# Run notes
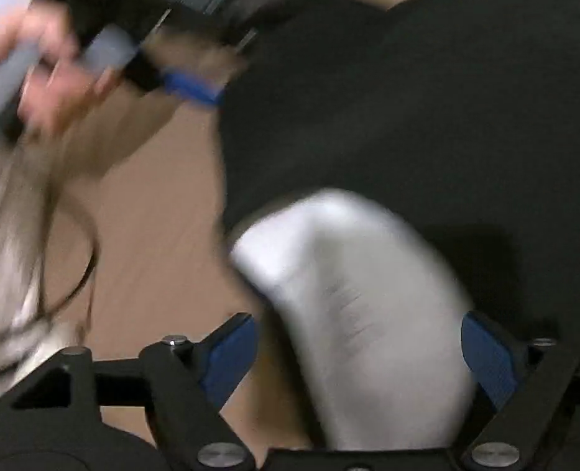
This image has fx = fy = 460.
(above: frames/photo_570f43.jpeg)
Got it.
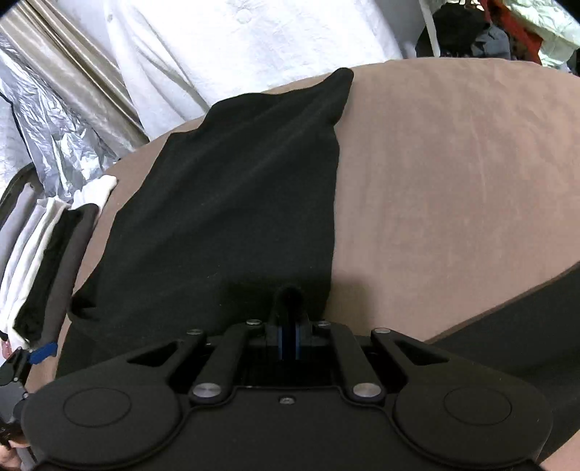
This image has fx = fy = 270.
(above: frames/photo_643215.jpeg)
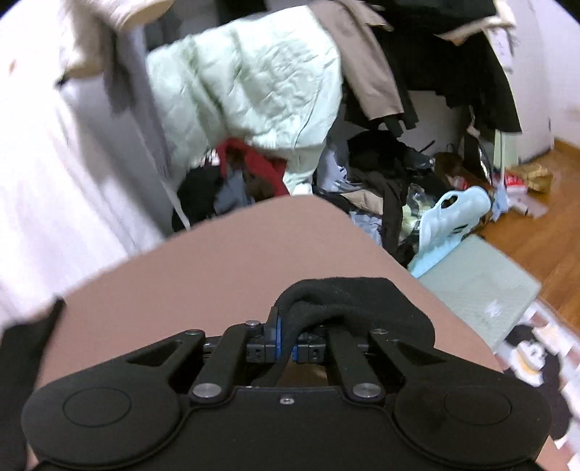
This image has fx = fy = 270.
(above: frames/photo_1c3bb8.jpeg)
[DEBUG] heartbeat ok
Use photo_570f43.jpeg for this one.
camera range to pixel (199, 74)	43.4 cm
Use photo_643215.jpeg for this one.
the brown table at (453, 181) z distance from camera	17.7 cm
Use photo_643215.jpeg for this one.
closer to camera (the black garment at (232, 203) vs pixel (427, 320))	pixel (427, 320)
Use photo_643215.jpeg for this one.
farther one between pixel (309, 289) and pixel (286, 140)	pixel (286, 140)
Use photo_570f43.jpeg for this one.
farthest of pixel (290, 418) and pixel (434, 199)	pixel (434, 199)
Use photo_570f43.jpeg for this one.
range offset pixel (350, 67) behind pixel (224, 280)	6.0 cm
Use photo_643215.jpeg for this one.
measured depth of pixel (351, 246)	19.4 cm
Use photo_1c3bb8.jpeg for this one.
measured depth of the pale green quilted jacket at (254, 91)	61.6 cm
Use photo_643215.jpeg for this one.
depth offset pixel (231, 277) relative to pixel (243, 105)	-11.9 cm
